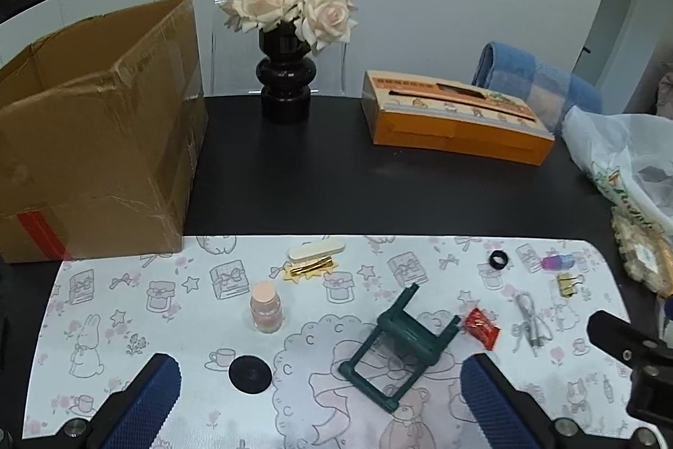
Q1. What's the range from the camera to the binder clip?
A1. 13.8 inches.

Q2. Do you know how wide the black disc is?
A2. 1.4 inches.

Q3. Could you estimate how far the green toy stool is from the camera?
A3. 9.9 inches.

